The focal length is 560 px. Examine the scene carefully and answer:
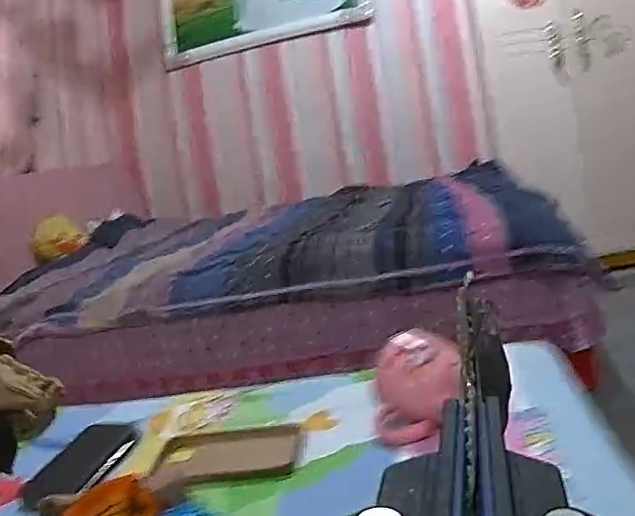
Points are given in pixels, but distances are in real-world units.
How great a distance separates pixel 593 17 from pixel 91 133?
9.716ft

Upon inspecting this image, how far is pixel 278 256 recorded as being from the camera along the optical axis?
1.388m

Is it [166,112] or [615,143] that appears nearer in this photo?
[615,143]

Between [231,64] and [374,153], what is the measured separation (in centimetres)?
105.5

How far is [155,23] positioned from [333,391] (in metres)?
3.376

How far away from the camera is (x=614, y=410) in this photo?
4.093ft

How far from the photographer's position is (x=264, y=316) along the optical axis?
51.32 inches

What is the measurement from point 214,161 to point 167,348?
7.204ft

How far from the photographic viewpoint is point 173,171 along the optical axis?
3.480 m

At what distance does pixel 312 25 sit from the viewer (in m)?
3.119

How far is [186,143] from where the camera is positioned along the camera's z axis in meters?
3.429

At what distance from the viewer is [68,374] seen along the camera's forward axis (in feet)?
4.862

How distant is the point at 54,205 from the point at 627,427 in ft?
9.060

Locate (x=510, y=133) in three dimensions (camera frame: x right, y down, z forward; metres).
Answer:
(0.864, -0.577, 2.413)

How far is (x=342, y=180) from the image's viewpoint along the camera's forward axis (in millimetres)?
3261

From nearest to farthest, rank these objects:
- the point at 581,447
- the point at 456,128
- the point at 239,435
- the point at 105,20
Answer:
the point at 581,447
the point at 239,435
the point at 456,128
the point at 105,20

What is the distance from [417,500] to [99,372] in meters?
1.532

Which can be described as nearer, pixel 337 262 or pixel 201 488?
pixel 201 488

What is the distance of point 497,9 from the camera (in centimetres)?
232.9

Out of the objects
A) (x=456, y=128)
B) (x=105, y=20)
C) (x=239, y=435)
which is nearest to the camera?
(x=239, y=435)

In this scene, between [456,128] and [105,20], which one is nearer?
[456,128]

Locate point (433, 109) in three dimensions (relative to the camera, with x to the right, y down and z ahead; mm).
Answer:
(638, -849, 3065)

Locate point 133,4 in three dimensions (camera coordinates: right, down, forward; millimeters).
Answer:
(-1313, -1633, 3335)
